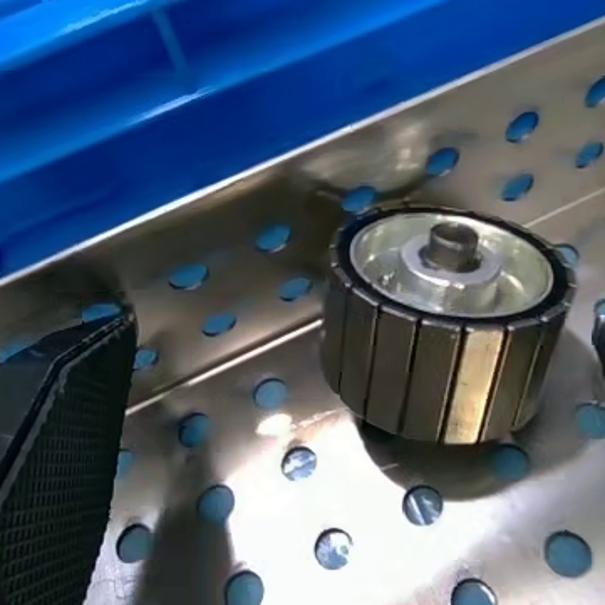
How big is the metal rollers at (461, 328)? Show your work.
Physical span ≈ 3.2 cm
Endpoints: (324, 308), (555, 343)
Apparent span = sqrt((555 - 324)^2 + (343 - 308)^2) = 234 px
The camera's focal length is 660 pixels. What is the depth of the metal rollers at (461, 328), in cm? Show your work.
Distance from the camera = focal length * physical span / apparent span = 660 * 3.2 / 234 = 9.0 cm
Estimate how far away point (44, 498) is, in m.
0.07
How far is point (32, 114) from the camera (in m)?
0.10
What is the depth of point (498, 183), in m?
0.11
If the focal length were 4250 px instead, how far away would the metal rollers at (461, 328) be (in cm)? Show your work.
Distance from the camera = focal length * physical span / apparent span = 4250 * 3.2 / 234 = 58.1 cm
